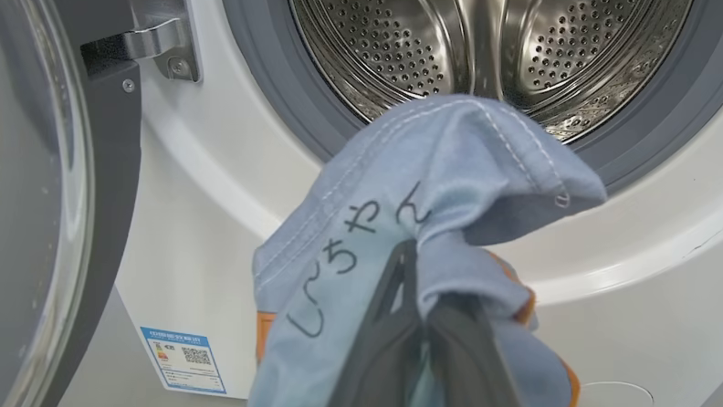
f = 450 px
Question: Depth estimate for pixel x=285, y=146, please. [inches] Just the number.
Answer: 12.8

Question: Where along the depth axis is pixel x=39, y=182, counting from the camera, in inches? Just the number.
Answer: 8.5

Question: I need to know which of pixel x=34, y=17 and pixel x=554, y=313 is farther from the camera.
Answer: pixel x=554, y=313

